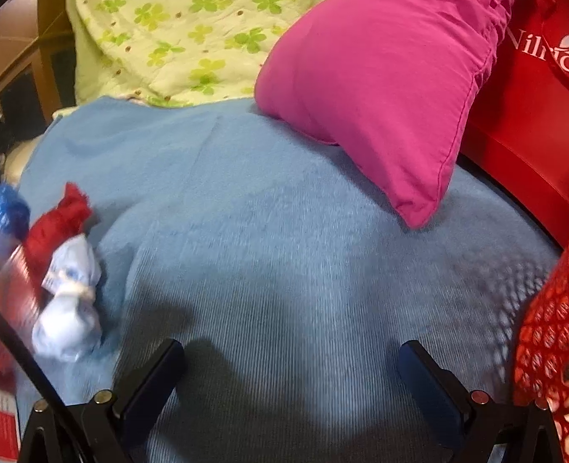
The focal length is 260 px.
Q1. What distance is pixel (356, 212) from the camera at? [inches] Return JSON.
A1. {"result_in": 7.0}

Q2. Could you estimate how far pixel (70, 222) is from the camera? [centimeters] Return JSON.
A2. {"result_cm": 14.9}

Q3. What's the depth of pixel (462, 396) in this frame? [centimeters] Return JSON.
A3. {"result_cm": 5.5}

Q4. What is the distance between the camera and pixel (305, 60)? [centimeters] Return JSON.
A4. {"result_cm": 21.5}

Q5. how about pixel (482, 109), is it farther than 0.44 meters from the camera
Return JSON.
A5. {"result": false}

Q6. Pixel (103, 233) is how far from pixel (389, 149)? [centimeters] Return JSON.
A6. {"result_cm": 22.5}

